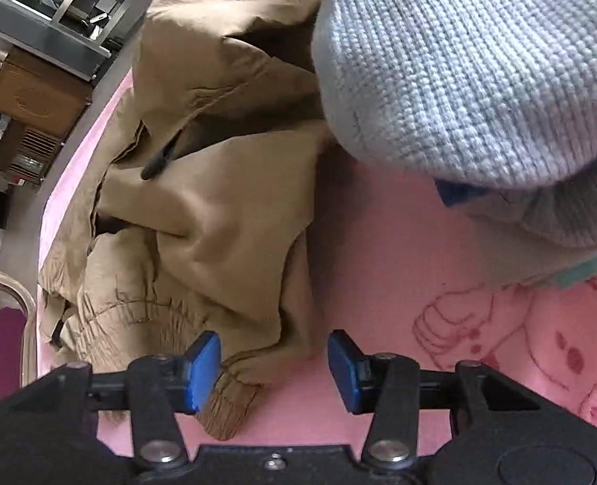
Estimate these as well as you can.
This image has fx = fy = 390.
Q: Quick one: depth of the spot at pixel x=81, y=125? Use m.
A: It's 1.87 m away.
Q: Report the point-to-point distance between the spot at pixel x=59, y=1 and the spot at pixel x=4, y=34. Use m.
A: Around 0.36 m, point to point.
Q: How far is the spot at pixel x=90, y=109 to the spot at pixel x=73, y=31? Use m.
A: They're about 0.48 m apart.
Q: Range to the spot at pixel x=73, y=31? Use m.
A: I'd say 1.64 m.
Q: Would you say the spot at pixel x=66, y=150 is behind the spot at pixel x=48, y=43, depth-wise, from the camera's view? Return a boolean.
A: true
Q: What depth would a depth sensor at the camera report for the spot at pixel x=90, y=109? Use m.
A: The camera is 1.87 m from the spot at pixel x=90, y=109.
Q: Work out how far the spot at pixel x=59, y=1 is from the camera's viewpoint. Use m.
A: Maybe 1.53 m.
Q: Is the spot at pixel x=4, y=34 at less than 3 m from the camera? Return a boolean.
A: true
